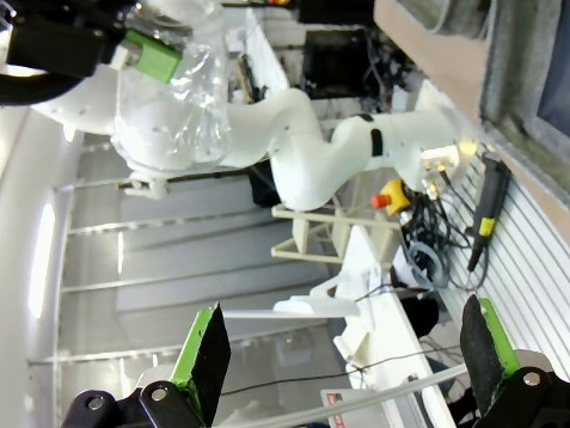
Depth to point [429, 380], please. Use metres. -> 0.844 metres
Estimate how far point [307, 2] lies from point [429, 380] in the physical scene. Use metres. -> 1.528 metres
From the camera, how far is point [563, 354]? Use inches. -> 23.3 inches
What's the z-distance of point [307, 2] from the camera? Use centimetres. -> 169.7 centimetres
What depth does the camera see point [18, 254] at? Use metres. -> 2.616 metres
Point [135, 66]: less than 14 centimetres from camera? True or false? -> false
